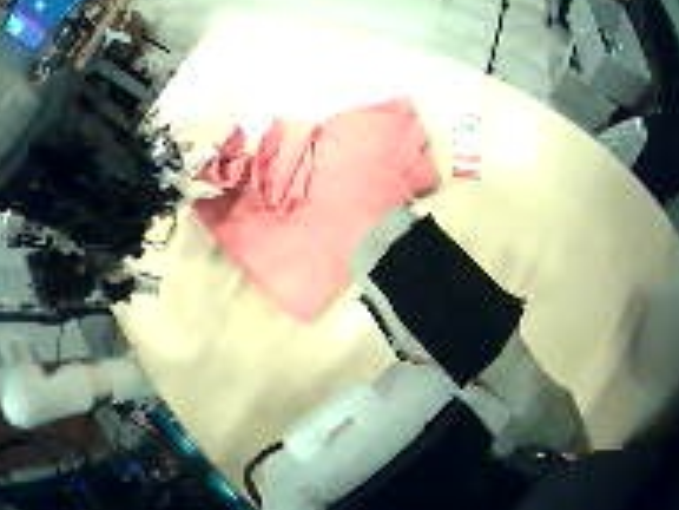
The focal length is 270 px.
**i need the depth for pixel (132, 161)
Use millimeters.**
158mm

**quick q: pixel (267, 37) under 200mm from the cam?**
no

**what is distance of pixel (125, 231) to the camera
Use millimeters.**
179mm

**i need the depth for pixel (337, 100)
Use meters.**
0.385m

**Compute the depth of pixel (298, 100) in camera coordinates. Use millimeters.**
400mm

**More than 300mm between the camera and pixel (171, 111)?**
yes

